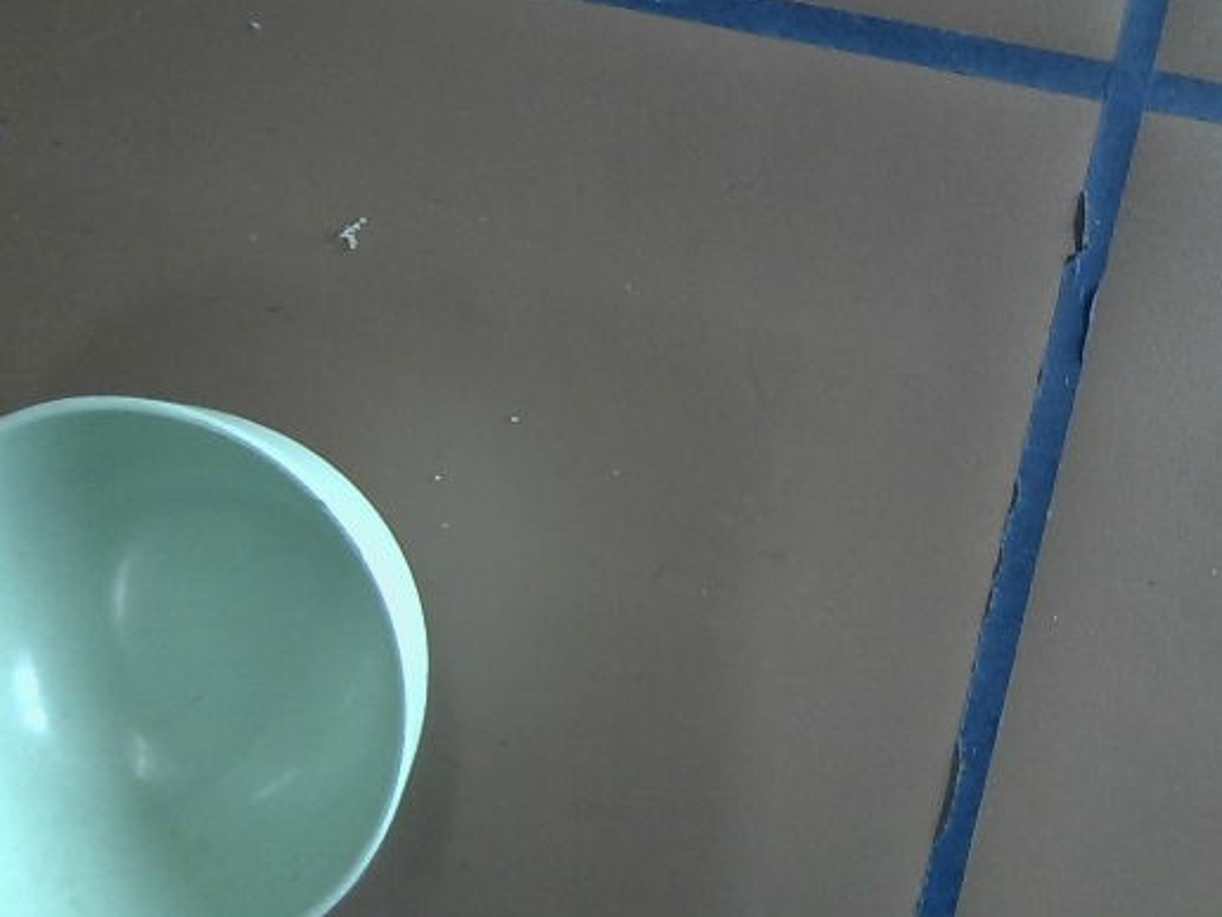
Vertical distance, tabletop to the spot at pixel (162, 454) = 3.1 cm
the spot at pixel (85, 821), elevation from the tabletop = 3.1 cm
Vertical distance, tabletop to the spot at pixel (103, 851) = 3.3 cm
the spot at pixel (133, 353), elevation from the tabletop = 0.0 cm
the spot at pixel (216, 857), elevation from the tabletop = 2.8 cm
